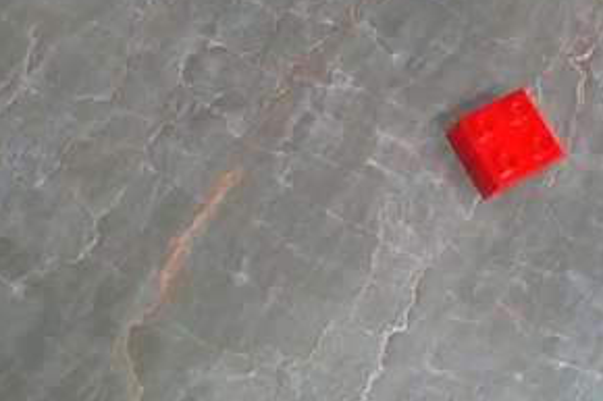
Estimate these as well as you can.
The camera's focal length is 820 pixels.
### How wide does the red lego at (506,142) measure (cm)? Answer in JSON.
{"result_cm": 3.6}

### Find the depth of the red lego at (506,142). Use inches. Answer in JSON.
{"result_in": 12.5}

